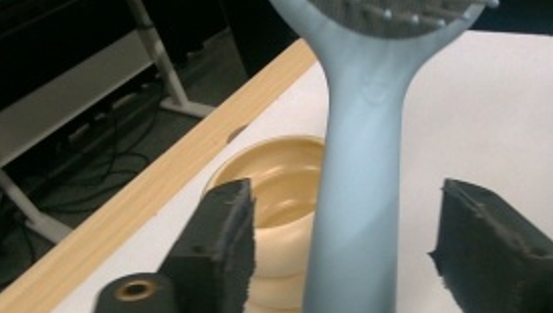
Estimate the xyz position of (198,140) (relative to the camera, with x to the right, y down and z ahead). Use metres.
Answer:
(-0.091, -0.018, 0.532)

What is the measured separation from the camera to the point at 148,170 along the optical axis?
0.51 meters

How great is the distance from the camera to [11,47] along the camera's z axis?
1.53 meters

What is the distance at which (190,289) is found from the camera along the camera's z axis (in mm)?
72

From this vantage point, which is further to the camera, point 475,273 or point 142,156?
point 142,156

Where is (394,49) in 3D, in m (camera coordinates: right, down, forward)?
(0.034, -0.030, 0.125)

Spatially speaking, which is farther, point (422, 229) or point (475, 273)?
point (422, 229)

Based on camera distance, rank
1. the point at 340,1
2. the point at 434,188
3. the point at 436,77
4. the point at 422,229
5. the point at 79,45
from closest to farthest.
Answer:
1. the point at 340,1
2. the point at 422,229
3. the point at 434,188
4. the point at 436,77
5. the point at 79,45

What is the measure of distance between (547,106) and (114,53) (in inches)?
64.74

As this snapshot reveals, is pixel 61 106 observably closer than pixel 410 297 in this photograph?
No

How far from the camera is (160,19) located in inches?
77.32

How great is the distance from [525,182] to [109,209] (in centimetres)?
40.0

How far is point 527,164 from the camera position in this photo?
1.123 feet

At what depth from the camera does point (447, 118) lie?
16.30 inches

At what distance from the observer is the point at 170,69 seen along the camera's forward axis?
1.88 metres

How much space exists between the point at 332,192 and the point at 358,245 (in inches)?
0.66

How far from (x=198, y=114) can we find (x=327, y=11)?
180.4 centimetres

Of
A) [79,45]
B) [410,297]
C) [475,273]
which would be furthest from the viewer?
[79,45]

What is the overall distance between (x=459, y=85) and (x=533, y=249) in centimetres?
41.8

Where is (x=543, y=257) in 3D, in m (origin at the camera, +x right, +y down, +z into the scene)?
(0.042, 0.016, 0.065)

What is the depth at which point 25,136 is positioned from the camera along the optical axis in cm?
155.9

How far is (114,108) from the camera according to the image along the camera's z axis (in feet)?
6.96

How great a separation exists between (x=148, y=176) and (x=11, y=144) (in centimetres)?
126.4
